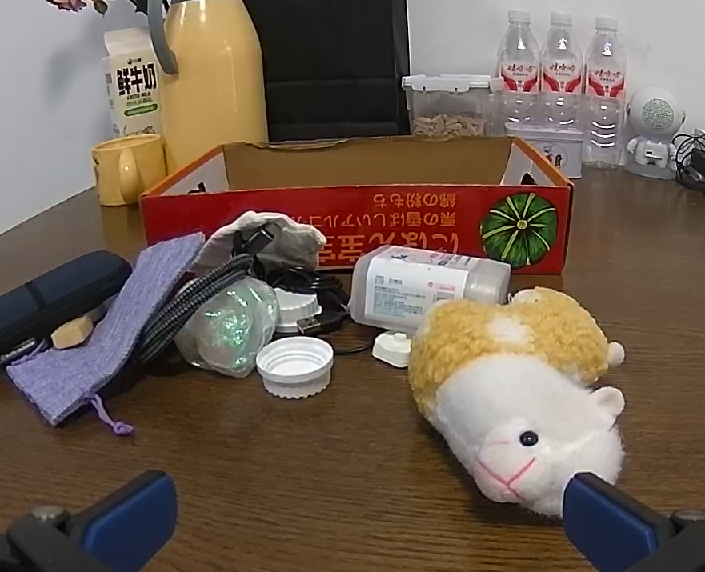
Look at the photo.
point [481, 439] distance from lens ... 0.217 m
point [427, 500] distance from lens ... 0.237 m
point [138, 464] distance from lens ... 0.264 m
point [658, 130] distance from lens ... 0.758 m
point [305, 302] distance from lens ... 0.380 m
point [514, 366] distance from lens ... 0.235 m
